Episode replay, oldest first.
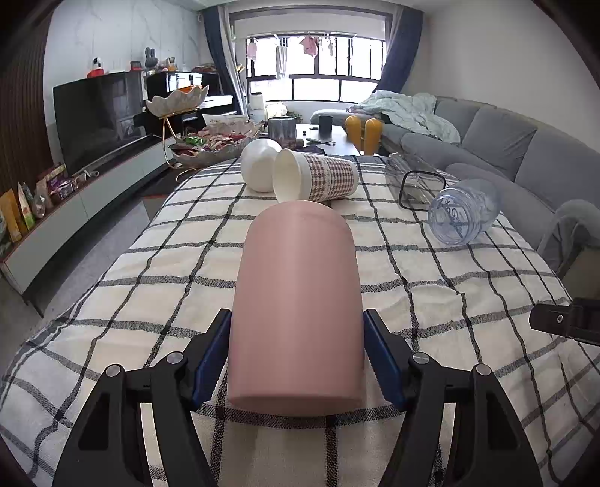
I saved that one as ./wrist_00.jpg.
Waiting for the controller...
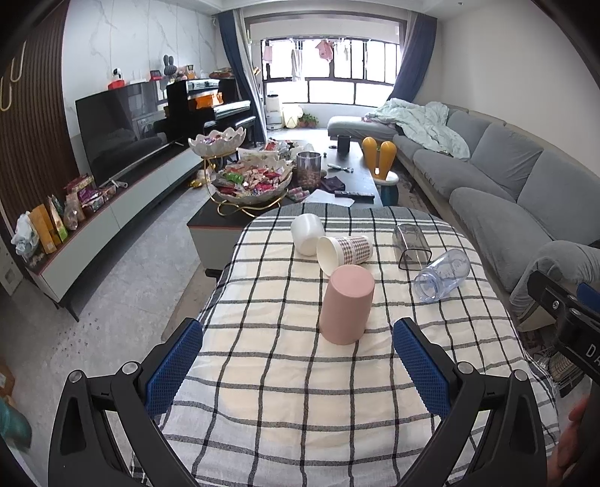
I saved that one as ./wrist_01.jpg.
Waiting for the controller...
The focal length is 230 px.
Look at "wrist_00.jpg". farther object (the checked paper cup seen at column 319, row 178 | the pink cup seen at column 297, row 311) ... the checked paper cup
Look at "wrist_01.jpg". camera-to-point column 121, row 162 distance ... 135 cm
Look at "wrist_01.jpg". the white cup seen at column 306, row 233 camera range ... 44 cm
